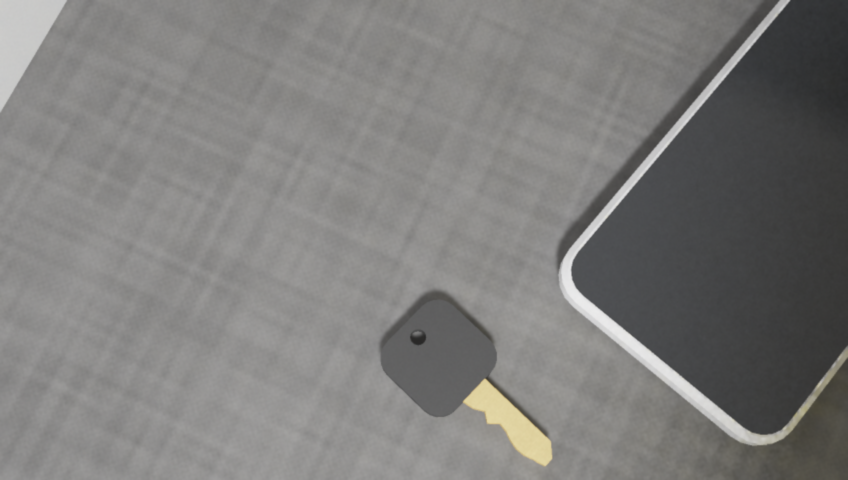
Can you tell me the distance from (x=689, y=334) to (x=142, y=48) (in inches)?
6.31

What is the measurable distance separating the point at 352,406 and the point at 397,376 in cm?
1.4

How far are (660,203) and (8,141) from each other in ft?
0.553

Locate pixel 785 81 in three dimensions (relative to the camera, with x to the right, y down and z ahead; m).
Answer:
(0.094, -0.041, 0.284)

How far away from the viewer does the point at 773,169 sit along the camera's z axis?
0.278m

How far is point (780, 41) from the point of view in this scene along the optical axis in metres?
0.286

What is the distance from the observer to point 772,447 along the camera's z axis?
269mm

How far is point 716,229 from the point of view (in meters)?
0.274

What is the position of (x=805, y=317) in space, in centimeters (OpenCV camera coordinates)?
(9.4, 1.9, 26.9)

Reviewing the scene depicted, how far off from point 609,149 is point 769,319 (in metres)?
0.059

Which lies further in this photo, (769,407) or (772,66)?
(772,66)

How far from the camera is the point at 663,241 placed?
0.273m

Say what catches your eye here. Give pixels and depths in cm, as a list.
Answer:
- key (456, 374): 26.8 cm

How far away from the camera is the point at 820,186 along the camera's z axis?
0.909ft

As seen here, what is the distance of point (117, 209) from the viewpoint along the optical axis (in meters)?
0.280

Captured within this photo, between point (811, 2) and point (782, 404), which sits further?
point (811, 2)

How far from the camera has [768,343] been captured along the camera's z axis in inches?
10.51
